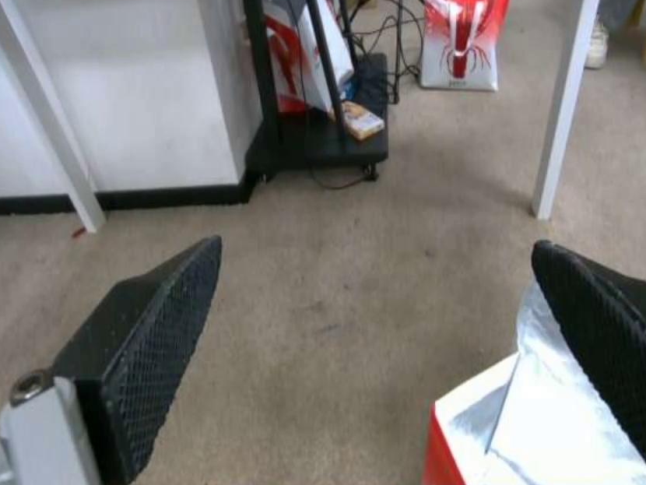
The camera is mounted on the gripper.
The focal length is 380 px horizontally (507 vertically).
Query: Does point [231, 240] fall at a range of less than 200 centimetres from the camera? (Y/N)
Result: Y
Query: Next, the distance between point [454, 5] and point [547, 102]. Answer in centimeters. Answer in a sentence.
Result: From point [454, 5] to point [547, 102] it is 41.3 centimetres.
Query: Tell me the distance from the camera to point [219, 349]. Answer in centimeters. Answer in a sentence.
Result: Point [219, 349] sits 76.6 centimetres from the camera.
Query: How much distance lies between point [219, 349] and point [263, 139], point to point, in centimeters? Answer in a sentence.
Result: The estimated distance from point [263, 139] to point [219, 349] is 55.6 centimetres.
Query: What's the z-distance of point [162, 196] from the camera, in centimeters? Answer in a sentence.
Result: The z-distance from the camera to point [162, 196] is 111.0 centimetres.
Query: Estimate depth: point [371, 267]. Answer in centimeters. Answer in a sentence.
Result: The depth at point [371, 267] is 85.7 centimetres.
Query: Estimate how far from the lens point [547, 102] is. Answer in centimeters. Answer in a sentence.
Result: The distance from the camera to point [547, 102] comes out to 125.7 centimetres.
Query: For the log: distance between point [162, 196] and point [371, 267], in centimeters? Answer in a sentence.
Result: From point [162, 196] to point [371, 267] it is 64.4 centimetres.
